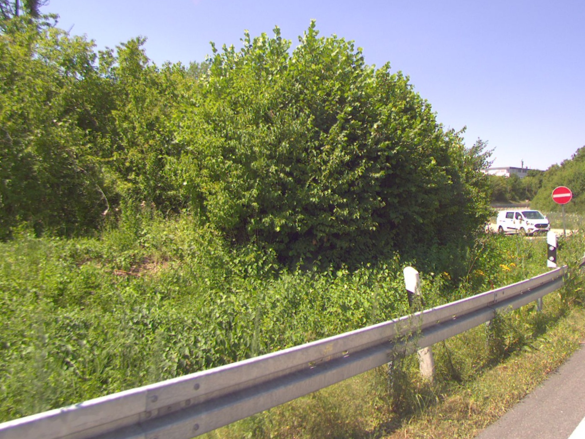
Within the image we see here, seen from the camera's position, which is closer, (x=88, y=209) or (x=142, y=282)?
(x=142, y=282)

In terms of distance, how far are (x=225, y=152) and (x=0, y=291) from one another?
426cm

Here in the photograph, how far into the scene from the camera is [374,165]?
8539mm

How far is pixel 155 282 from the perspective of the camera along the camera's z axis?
6.42m

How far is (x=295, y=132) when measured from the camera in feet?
25.0

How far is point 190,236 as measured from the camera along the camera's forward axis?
7.16 metres

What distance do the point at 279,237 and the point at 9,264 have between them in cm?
413

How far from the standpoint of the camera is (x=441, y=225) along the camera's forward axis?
1296 cm

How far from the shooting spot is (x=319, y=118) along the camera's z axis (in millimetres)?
8535

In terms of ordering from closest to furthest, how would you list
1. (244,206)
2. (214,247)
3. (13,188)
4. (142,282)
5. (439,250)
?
1. (142,282)
2. (214,247)
3. (244,206)
4. (13,188)
5. (439,250)

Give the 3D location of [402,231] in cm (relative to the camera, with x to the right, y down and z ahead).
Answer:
(272, 29, 1080)

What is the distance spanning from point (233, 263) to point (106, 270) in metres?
2.00

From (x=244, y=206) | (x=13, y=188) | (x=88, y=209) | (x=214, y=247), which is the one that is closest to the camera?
(x=214, y=247)

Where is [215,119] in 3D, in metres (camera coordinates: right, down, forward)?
(-1.45, -1.81, 8.28)

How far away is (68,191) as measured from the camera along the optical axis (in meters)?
9.78

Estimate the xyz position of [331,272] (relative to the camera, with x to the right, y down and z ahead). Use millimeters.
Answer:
(680, 876, 7545)

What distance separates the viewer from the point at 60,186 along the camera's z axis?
34.5ft

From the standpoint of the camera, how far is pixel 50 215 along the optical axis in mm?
9244

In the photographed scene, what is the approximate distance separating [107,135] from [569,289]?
1085 centimetres

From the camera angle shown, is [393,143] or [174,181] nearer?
[174,181]

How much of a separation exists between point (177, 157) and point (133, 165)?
4767 millimetres

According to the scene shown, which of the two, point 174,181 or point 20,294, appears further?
point 174,181

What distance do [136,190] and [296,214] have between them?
18.3ft
